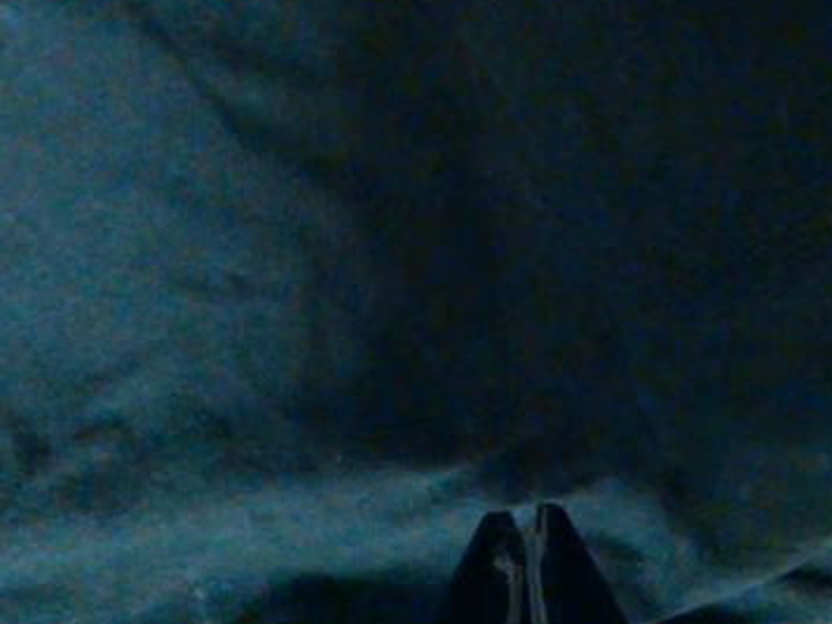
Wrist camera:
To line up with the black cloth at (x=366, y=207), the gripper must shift left.
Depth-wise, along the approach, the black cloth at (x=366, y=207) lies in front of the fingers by 24 millimeters.
